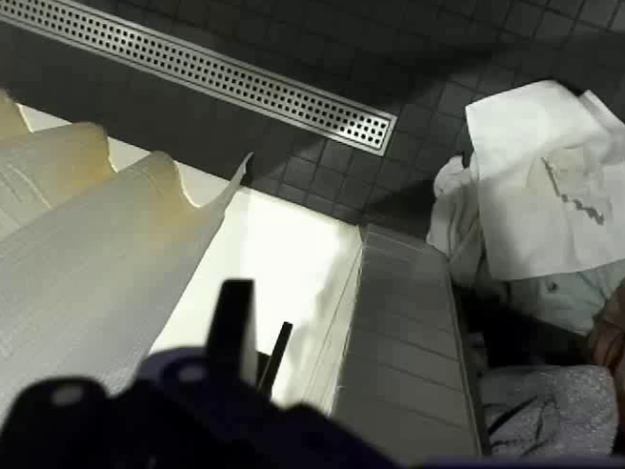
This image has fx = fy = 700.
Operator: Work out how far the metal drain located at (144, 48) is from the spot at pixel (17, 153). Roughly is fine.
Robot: 297 mm.
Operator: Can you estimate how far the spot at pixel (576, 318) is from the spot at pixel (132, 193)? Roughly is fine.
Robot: 716 mm.
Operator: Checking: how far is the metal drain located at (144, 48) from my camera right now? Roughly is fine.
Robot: 1159 mm.
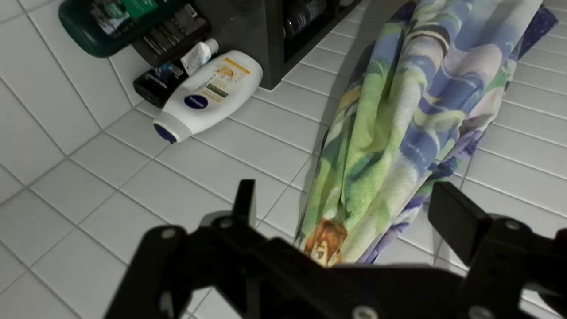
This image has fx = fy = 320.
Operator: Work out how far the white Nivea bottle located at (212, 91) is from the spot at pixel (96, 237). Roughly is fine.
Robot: 301 mm.
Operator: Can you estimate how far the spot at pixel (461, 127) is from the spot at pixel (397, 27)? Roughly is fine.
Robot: 218 mm.
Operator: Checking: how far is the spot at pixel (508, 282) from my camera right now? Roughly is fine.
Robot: 82 mm.
